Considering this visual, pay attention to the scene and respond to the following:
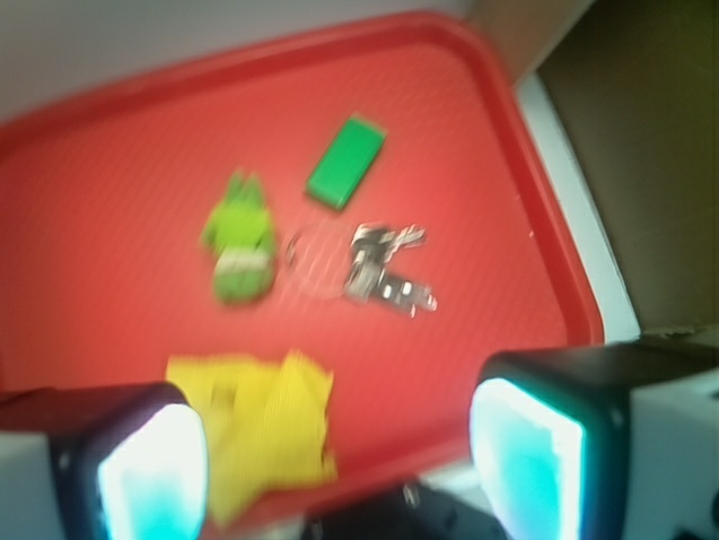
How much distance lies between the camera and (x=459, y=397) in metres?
0.246

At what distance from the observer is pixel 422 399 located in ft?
0.797

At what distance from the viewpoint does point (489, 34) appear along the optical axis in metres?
0.280

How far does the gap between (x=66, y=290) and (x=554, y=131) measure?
378 mm

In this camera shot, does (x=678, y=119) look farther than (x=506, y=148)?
No

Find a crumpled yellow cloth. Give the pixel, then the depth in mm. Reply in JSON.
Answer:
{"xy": [264, 433], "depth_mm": 218}

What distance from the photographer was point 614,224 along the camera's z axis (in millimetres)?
276

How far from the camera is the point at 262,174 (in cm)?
25.5

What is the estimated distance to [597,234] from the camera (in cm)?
28.6

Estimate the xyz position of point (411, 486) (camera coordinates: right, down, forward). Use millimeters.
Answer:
(32, 132, 222)

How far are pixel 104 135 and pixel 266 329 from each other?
0.594 feet

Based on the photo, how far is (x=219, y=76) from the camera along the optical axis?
0.838 feet

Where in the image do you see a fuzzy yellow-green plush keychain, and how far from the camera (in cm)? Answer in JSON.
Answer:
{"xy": [242, 238], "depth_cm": 21.8}

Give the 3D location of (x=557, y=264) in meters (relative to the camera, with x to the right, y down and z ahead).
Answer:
(0.138, -0.004, 0.262)

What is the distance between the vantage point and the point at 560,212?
260mm

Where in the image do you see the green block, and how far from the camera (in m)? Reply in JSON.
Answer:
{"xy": [345, 163], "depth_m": 0.252}

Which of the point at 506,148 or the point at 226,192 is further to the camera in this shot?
the point at 506,148

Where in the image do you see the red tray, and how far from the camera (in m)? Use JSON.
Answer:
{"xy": [113, 168], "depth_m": 0.244}

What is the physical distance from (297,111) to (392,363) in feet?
0.619

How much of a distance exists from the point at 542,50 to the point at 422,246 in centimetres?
15.1
